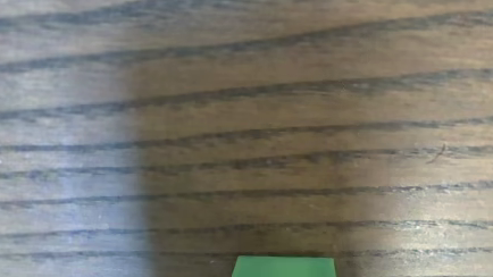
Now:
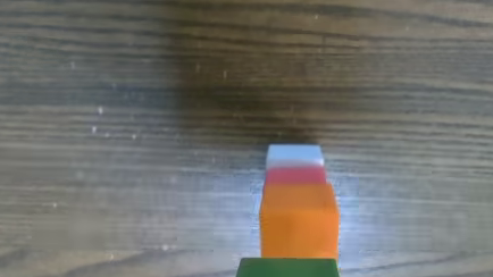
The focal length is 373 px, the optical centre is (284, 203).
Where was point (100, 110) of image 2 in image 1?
out of view
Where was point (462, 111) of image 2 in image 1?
out of view
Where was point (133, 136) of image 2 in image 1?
out of view
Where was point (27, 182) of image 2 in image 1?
out of view
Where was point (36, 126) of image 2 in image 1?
out of view
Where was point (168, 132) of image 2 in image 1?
out of view
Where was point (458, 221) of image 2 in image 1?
out of view
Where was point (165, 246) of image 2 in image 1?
out of view
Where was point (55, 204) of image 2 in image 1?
out of view
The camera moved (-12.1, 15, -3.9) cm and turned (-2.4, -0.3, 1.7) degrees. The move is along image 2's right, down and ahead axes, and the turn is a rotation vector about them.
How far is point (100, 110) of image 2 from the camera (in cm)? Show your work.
Match in image 1: out of view, so can't triangulate
Depth: about 18.5 cm
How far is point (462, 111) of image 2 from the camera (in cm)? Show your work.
Match in image 1: out of view, so can't triangulate
Depth: about 18.2 cm
